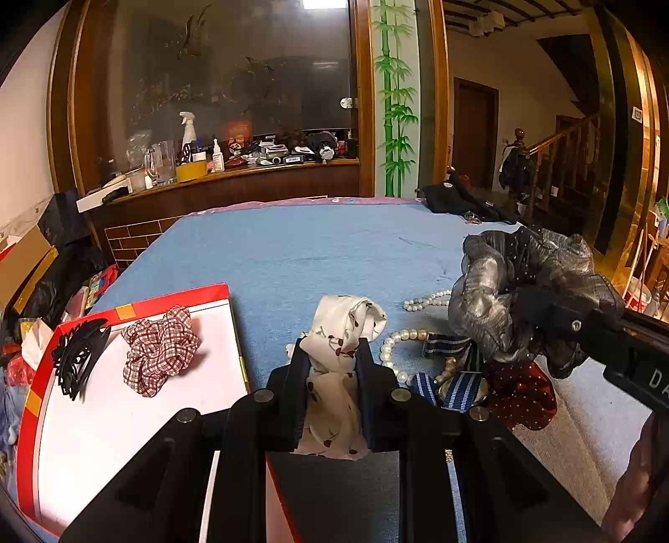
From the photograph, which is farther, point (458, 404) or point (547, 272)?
point (458, 404)

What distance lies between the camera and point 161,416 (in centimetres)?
15.2

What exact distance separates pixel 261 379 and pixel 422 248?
1.050ft

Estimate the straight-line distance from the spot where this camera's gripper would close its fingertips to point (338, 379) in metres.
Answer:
0.040

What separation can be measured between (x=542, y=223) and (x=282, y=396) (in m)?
3.107

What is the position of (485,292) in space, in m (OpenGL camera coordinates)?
(0.078, -0.007, -0.115)

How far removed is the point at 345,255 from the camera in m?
0.387

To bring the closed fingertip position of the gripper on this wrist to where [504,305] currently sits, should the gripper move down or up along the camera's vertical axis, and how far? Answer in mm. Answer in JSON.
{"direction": "up", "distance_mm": 22}

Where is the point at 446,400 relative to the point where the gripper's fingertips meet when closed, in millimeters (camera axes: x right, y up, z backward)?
(81, -52, -26)

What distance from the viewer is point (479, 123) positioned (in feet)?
11.261

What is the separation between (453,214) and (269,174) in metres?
0.535

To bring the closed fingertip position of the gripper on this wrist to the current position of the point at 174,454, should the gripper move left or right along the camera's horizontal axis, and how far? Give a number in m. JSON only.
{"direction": "left", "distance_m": 0.042}

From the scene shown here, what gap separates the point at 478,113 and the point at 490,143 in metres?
0.614

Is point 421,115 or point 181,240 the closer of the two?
point 181,240

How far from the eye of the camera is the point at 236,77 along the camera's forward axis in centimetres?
66.3

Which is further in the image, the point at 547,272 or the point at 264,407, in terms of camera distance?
the point at 547,272

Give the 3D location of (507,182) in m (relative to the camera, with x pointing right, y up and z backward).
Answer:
(1.934, 1.079, -2.215)

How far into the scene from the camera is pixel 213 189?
72.1 centimetres

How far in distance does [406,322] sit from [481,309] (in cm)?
15.4

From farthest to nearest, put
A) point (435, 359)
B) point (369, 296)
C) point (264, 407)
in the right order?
point (369, 296)
point (435, 359)
point (264, 407)

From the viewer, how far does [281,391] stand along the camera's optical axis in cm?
8.3

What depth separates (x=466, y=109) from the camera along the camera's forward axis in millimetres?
3318

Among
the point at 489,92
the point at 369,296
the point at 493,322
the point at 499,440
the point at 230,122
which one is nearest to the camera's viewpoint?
the point at 499,440

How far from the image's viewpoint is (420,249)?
0.401m

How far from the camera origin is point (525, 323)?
0.103 m

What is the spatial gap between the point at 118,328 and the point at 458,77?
510.6 centimetres

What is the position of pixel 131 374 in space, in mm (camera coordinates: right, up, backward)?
(-161, -76, -148)
